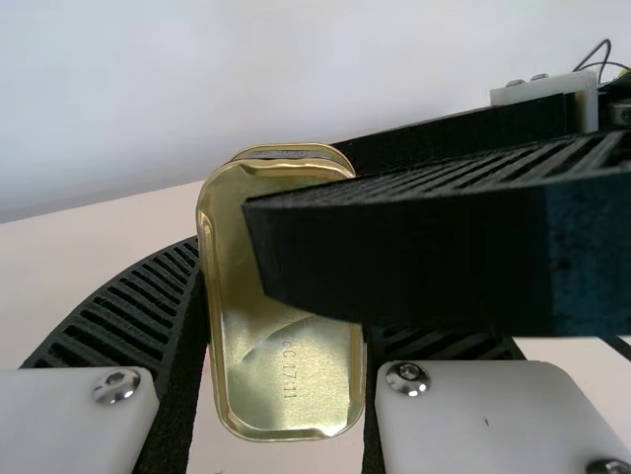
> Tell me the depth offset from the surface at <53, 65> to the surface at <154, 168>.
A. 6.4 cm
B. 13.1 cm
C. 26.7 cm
B.
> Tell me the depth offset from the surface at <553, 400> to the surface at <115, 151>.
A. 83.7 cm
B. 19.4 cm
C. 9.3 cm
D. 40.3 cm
D.
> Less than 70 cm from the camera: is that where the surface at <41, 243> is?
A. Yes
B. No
A.
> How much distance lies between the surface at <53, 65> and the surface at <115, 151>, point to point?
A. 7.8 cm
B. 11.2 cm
B.
